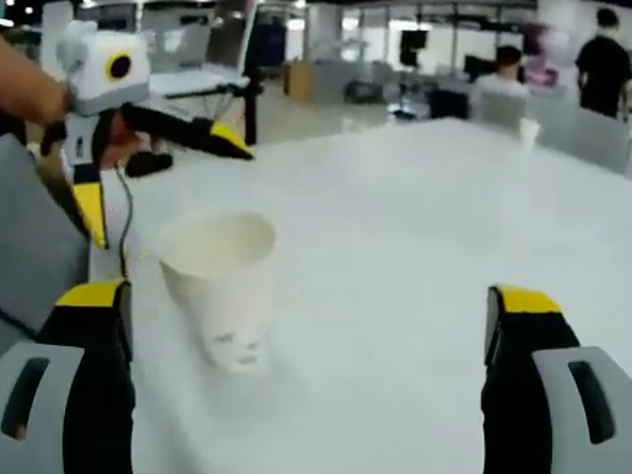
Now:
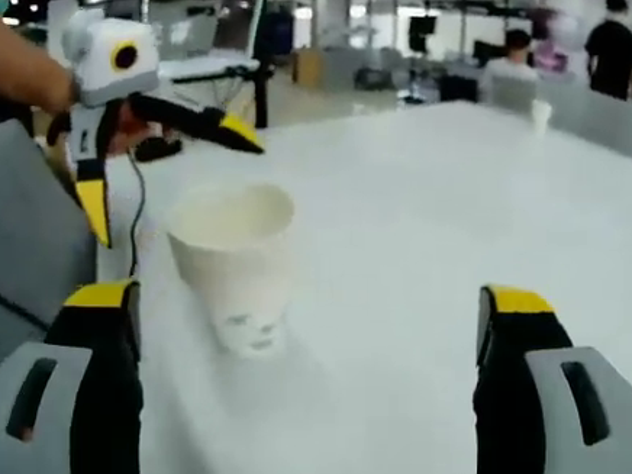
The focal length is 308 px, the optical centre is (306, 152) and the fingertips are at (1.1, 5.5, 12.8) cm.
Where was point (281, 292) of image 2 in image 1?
[266, 312]
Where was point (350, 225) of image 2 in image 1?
[335, 245]
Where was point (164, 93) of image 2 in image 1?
[156, 104]
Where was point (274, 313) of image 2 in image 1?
[258, 333]
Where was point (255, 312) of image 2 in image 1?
[240, 331]
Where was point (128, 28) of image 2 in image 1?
[122, 39]
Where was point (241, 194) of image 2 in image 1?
[225, 224]
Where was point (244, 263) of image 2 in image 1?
[229, 286]
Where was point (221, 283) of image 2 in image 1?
[208, 303]
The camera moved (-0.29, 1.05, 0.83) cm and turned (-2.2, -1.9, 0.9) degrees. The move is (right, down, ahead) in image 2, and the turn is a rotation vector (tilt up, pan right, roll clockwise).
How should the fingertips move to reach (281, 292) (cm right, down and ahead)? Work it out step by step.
In image 1: (266, 312)
Lens distortion: too large to triangulate
Depth ≈ 15.6 cm
Right of the camera ≈ -1.3 cm
Down from the camera ≈ 7.6 cm
Offset = (right, down, depth) − fingertips = (-1.3, 7.6, 15.6) − (1.1, 5.5, 12.8) = (-2.4, 2.1, 2.8) cm
Between the fingers? no
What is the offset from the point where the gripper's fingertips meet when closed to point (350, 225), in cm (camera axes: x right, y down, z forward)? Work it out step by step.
In image 1: (335, 245)
Lens distortion: small
Corrected for the turn = (335, 245) rotated by (2.2, 1.9, -0.9) degrees = (346, 232)
Parallax in y = 232 − 225 = 7 px, too small to triangulate
Depth ≈ 34.4 cm
Right of the camera ≈ 5.0 cm
Down from the camera ≈ 8.3 cm
Offset = (right, down, depth) − fingertips = (5.0, 8.3, 34.4) − (1.1, 5.5, 12.8) = (3.9, 2.8, 21.6) cm
Between the fingers? no
